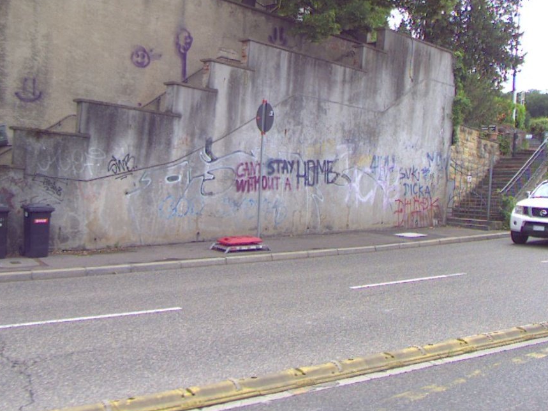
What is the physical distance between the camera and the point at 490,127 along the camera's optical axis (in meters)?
26.5

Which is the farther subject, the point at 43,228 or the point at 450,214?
the point at 450,214

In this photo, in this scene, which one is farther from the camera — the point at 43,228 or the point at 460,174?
the point at 460,174

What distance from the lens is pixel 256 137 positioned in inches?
583

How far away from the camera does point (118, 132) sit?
12.2 meters

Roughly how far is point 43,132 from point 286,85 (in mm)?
6407

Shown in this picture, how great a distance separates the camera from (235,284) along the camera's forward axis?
9.15 meters

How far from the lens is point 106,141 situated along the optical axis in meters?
12.0

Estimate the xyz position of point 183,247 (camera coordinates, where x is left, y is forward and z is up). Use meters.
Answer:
(1.75, 12.07, -0.78)

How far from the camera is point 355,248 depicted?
14.2 m

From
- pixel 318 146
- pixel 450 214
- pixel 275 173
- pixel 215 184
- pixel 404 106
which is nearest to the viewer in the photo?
pixel 215 184

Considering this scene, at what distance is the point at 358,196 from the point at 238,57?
532 centimetres

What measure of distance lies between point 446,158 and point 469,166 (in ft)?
6.48

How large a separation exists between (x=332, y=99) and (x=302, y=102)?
111 cm

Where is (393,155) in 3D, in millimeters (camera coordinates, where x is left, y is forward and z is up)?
(-3400, 18589, 1391)

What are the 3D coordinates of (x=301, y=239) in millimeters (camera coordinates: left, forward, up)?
(-587, 14266, -722)

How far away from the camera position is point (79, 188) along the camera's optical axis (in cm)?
1167

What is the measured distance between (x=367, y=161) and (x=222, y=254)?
705 cm

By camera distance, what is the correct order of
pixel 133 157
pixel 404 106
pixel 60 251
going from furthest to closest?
pixel 404 106 → pixel 133 157 → pixel 60 251

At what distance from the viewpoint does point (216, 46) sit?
16.1m

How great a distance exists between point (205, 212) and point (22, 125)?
4474 mm

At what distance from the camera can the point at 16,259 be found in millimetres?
9986

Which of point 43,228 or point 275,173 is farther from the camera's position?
point 275,173
